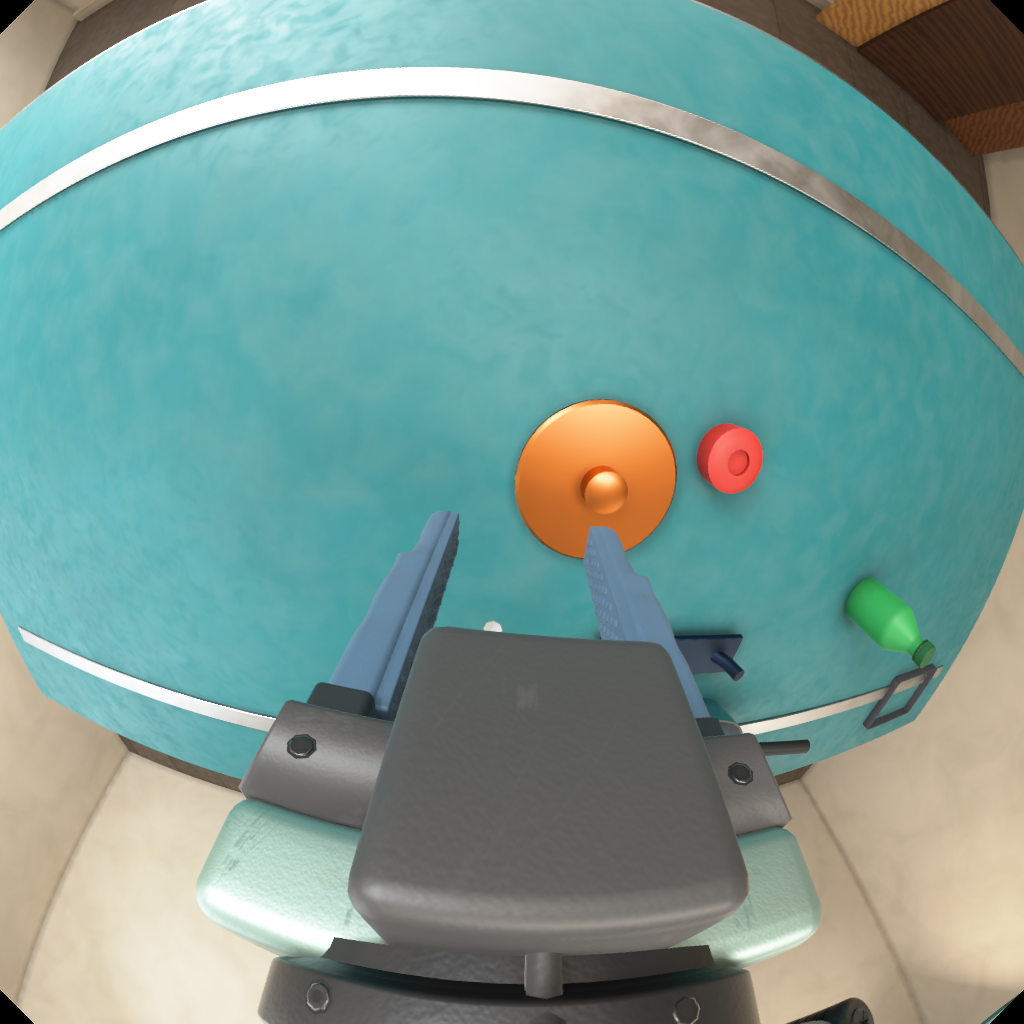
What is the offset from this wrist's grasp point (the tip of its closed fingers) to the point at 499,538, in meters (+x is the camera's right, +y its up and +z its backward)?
(-0.015, -0.013, -0.201)

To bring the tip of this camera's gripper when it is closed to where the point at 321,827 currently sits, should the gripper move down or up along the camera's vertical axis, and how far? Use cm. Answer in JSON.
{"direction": "down", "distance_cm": 2.9}

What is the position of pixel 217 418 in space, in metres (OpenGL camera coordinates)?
(-0.262, 0.083, -0.306)

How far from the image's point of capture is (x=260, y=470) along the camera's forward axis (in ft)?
1.077

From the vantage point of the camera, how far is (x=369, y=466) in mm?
336

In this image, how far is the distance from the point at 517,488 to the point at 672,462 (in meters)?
0.136

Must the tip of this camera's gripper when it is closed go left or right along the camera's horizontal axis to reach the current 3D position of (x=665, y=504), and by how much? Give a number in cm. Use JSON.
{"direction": "right", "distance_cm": 13.2}

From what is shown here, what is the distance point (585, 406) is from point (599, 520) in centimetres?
9.9

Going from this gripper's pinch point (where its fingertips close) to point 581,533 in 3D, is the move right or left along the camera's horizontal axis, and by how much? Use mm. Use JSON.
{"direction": "right", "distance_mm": 56}

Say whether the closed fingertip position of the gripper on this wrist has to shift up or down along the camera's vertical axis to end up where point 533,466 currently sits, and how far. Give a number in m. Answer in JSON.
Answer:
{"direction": "up", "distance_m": 0.047}

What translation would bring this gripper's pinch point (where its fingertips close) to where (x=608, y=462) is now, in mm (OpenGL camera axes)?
(75, 51, -171)

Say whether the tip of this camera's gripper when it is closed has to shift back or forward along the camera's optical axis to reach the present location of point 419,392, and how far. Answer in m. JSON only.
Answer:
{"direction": "forward", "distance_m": 0.148}

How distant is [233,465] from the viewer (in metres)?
0.324

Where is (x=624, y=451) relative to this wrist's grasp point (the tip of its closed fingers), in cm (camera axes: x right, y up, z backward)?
(8.8, 6.0, -16.9)

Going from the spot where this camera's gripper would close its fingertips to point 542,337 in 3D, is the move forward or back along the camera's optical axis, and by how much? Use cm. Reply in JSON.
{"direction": "forward", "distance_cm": 13.8}

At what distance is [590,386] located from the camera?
323 millimetres

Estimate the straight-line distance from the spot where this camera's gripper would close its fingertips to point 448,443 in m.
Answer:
0.186

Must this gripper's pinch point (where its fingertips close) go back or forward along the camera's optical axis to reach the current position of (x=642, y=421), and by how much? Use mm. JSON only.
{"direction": "forward", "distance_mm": 160}

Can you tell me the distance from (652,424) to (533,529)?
0.439 ft

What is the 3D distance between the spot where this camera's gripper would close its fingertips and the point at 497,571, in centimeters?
21.8
